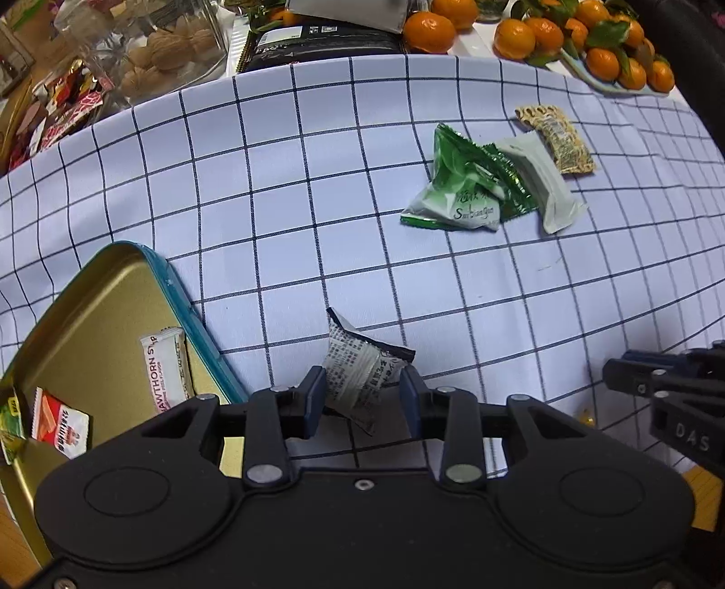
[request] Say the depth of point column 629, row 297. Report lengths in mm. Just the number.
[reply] 202
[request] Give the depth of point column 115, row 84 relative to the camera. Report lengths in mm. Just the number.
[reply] 209
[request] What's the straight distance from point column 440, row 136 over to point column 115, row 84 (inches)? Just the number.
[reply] 12.1
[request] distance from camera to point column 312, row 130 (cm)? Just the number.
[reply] 22.1
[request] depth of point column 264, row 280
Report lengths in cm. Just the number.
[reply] 20.8
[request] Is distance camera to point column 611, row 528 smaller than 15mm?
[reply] Nope
